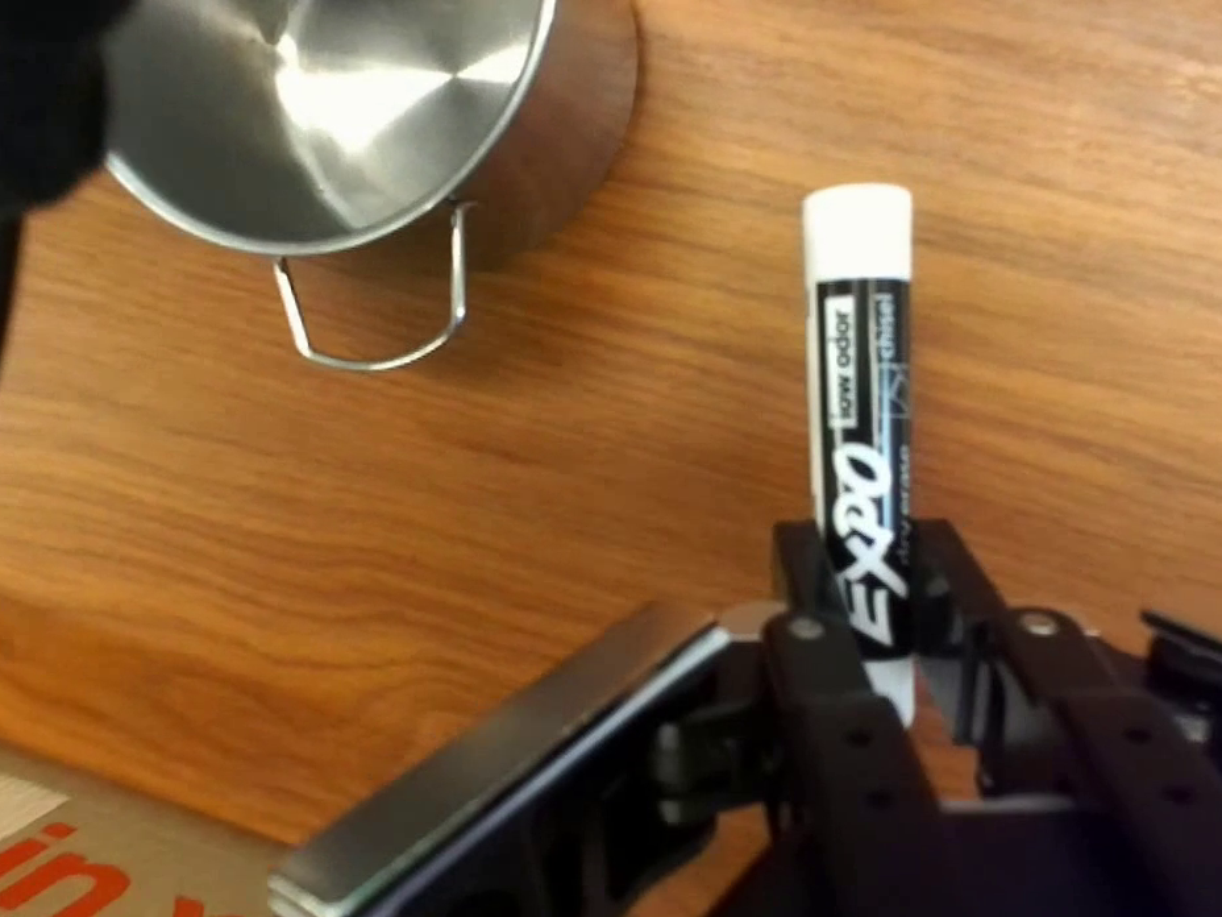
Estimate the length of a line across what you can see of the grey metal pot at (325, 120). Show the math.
Real span ≈ 9.1 cm
Opposite edges: (124, 185), (597, 185)
Span in pixels = 597 − 124 = 473 px
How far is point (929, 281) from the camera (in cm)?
22.0
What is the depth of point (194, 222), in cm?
17.2
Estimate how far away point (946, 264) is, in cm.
21.9
